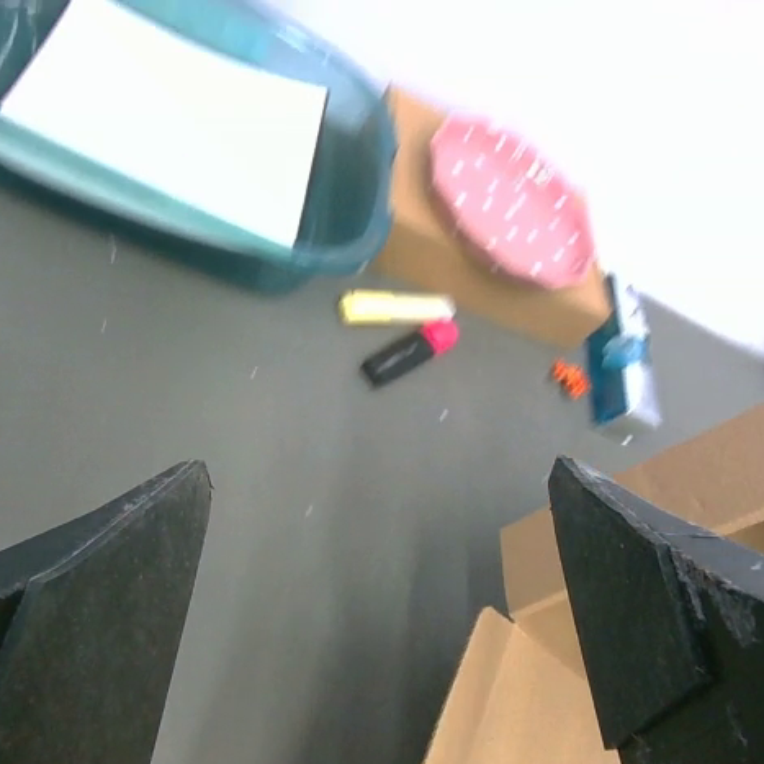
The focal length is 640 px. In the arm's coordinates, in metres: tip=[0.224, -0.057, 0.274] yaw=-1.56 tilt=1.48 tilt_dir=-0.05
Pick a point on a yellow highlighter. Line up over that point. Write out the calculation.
Yellow highlighter: at (362, 306)
Spot straight below the gripper: (126, 665)
Offset right in the image ≈ 0.123 m
Offset up in the image ≈ 0.288 m
Image right, in the arm's axes = (cos(yaw), sin(yaw)) = (cos(-1.56), sin(-1.56)) = (0.011, -1.000)
Image up, in the arm's axes = (-sin(yaw), cos(yaw)) = (1.000, 0.011)
Move = offset right * image right + offset up * image up = 0.123 * (0.011, -1.000) + 0.288 * (1.000, 0.011) = (0.289, -0.120) m
New position = tip + move = (0.224, -0.057) + (0.289, -0.120) = (0.513, -0.177) m
Distance to move = sqrt(0.289^2 + (-0.120)^2) = 0.313 m
Lined up before moving (within 0.02 m)? 0.313 >= 0.02, so no
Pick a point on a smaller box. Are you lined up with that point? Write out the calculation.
Smaller box: at (424, 254)
Spot straight below the gripper: (126, 665)
Offset right in the image ≈ 0.170 m
Offset up in the image ≈ 0.350 m
Image right, in the arm's axes = (cos(yaw), sin(yaw)) = (cos(-1.56), sin(-1.56)) = (0.011, -1.000)
Image up, in the arm's axes = (-sin(yaw), cos(yaw)) = (1.000, 0.011)
Move = offset right * image right + offset up * image up = 0.170 * (0.011, -1.000) + 0.350 * (1.000, 0.011) = (0.352, -0.166) m
New position = tip + move = (0.224, -0.057) + (0.352, -0.166) = (0.576, -0.223) m
Distance to move = sqrt(0.352^2 + (-0.166)^2) = 0.389 m
Lined up (within 0.02 m)? 0.389 >= 0.02, so no
